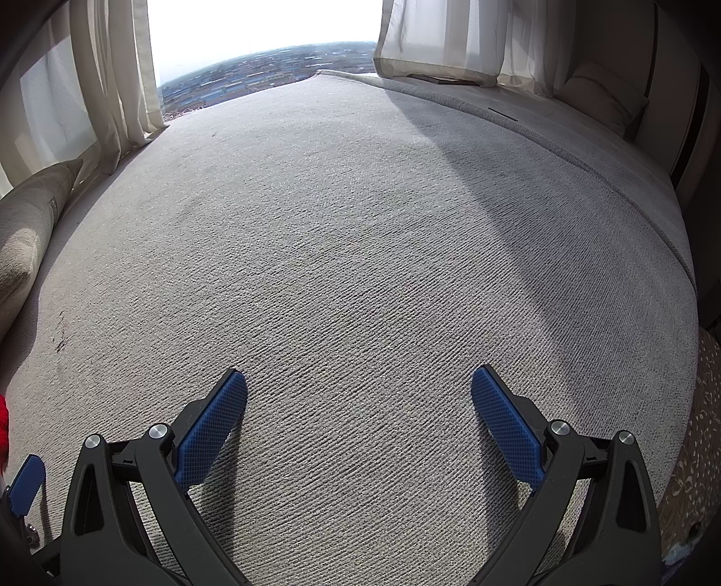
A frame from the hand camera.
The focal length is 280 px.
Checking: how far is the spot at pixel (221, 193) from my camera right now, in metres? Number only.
0.219
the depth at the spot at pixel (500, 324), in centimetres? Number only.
13.5
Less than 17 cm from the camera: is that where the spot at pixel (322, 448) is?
yes
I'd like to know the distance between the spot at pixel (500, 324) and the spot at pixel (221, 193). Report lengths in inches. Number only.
9.7
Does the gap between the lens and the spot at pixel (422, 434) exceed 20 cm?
no
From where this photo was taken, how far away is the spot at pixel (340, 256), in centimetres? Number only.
16.7
